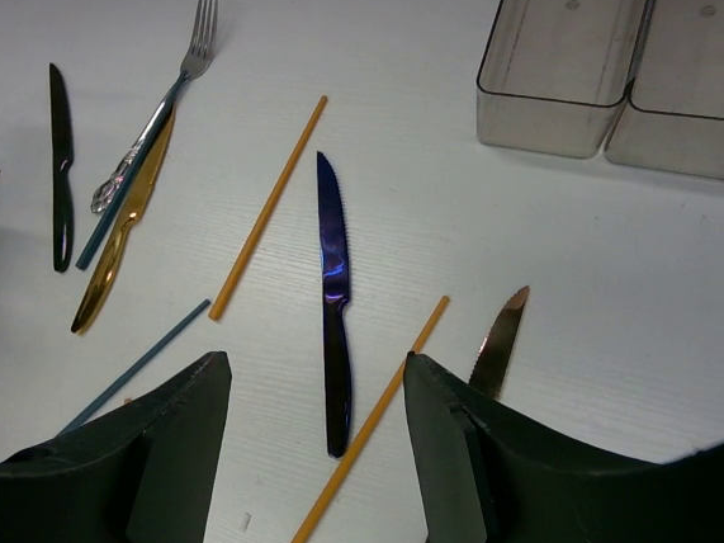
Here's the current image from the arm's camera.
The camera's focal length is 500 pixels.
* **the blue knife seen at (331,283) side-to-side offset from the jaws (meters):** right: 0.01
* **the black knife seen at (61,161) side-to-side offset from the jaws (meters):** left: 0.23
* **the silver fork seen at (161,113) side-to-side offset from the jaws (meters):** left: 0.13
* **the copper knife seen at (500,340) side-to-side offset from the jaws (meters):** right: 0.11
* **forward distance from fingertips along the tool axis to the blue knife seen at (331,283) (meters):** 0.15
